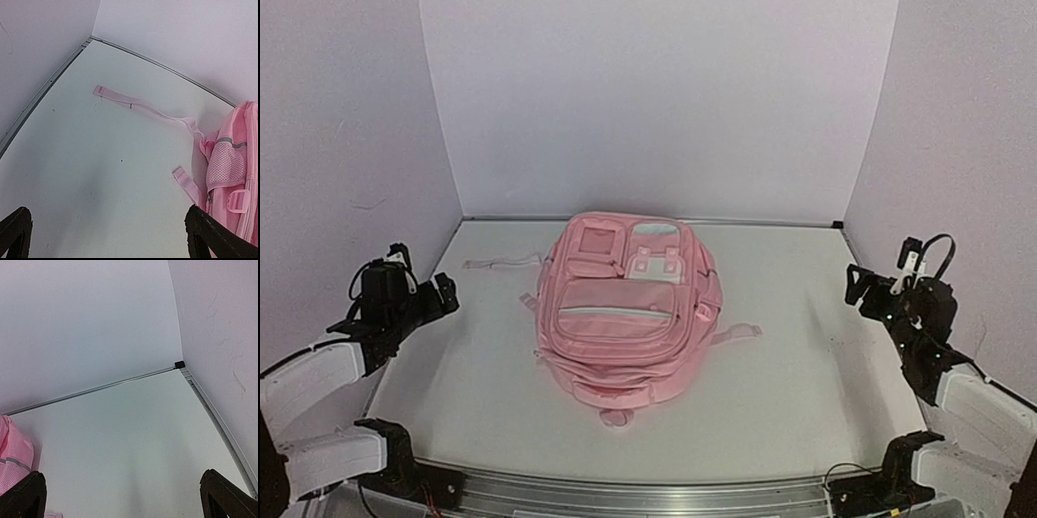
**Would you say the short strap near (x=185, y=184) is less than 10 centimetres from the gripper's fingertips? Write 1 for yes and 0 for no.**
0

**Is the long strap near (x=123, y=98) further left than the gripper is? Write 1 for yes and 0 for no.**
0

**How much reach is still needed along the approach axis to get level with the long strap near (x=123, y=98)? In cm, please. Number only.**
28.9

